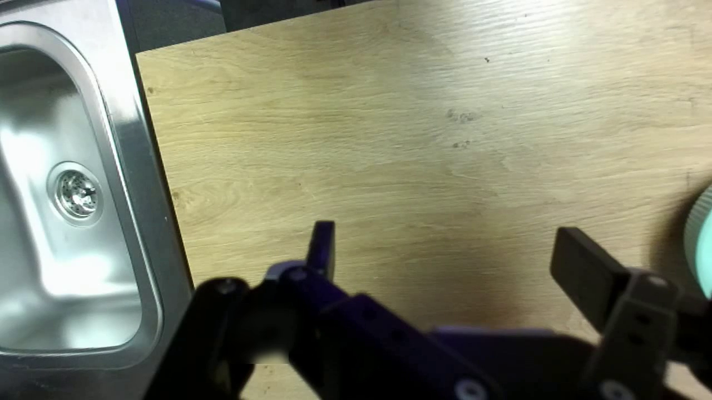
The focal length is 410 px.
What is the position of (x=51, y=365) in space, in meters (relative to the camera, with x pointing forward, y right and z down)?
(0.589, -0.443, 0.238)

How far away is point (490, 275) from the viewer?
41.6 cm

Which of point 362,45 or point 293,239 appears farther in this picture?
point 293,239

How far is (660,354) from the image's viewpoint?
0.081 meters

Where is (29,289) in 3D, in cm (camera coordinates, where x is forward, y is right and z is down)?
(68.5, -55.2, 14.8)

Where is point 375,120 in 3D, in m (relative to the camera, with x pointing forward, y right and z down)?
(0.404, 0.016, -0.080)

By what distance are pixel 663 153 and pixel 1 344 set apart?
2.895ft

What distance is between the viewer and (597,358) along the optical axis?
7.8 cm

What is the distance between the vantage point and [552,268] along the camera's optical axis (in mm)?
162

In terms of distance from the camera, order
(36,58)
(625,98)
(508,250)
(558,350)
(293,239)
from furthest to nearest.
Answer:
(36,58)
(293,239)
(508,250)
(625,98)
(558,350)

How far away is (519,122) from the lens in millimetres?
377

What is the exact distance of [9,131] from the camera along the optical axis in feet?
2.171

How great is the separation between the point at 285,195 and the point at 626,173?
1.083 feet

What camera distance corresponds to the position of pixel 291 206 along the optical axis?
1.461ft

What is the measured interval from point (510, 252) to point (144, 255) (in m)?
0.432

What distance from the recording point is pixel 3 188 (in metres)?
0.682

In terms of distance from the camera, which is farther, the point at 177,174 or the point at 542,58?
the point at 177,174

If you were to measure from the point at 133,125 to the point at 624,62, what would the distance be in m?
0.506

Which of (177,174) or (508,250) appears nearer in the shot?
(508,250)

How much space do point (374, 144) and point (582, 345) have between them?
332 mm

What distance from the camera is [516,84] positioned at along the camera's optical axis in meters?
0.370

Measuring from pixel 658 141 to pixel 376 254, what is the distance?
0.914 ft

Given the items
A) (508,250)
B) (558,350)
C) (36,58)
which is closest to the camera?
(558,350)
